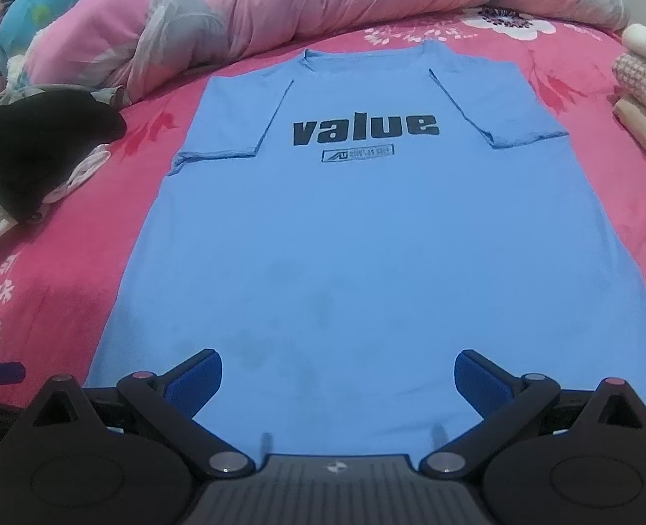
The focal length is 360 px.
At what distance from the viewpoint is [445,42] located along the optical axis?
52.6 centimetres

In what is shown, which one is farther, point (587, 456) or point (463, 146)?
point (463, 146)

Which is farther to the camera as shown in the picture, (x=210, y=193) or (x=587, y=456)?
(x=210, y=193)

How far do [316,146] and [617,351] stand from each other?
0.362m

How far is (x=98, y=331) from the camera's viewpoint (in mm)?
307

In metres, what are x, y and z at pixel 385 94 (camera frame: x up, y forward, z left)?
(0.223, 0.453, -0.080)

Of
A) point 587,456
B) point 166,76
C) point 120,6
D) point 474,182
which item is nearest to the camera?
point 587,456

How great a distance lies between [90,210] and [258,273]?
11.54 inches

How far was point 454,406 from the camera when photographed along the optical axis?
0.730 ft

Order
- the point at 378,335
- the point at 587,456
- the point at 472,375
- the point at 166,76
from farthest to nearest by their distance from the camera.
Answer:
the point at 166,76
the point at 378,335
the point at 472,375
the point at 587,456

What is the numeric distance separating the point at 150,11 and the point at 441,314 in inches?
24.53

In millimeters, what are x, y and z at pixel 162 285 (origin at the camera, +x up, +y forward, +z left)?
(-20, 325, 150)

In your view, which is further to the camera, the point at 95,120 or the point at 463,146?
the point at 95,120

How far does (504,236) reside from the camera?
295 mm

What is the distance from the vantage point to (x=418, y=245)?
11.98 inches

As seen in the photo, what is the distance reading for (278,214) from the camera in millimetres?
353

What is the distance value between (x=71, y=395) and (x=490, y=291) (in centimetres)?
27.4

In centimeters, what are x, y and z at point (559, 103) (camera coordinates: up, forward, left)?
(22.5, 40.7, -32.4)

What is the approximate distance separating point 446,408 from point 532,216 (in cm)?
19.5

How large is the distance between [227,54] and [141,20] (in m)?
0.170

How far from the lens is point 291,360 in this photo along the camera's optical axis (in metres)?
0.264

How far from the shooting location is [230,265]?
0.327 m

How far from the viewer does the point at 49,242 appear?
408mm
